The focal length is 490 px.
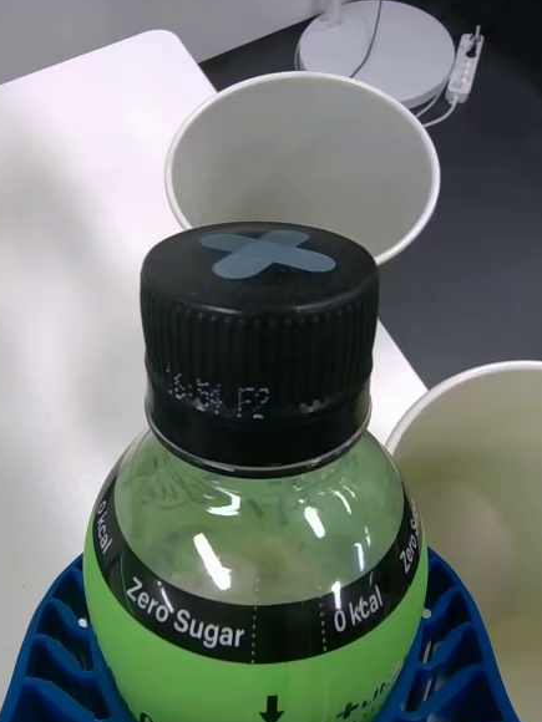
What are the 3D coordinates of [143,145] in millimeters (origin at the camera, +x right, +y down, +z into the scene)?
(-184, -313, 710)

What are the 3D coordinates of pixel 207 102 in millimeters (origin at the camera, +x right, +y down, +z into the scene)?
(-52, -212, 404)

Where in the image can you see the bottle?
(257, 596)

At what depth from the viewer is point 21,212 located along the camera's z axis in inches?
26.04

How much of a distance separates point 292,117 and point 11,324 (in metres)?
0.403

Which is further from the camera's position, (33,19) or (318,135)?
(33,19)

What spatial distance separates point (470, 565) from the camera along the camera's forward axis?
460 mm

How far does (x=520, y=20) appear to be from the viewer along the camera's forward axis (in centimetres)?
199.0

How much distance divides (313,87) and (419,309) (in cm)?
105.9

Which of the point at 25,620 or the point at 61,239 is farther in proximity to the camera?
the point at 61,239

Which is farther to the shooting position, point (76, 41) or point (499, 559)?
point (76, 41)

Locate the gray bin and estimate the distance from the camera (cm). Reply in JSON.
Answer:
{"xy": [303, 161], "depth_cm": 49.3}

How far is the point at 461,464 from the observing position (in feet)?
1.457

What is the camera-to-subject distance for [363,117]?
17.04 inches

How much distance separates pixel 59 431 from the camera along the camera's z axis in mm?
530

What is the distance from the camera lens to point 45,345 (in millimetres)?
576

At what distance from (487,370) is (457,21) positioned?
2264 mm

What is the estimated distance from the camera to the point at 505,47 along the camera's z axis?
1.918 meters

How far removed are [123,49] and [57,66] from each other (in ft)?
0.361

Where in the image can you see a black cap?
(259, 330)
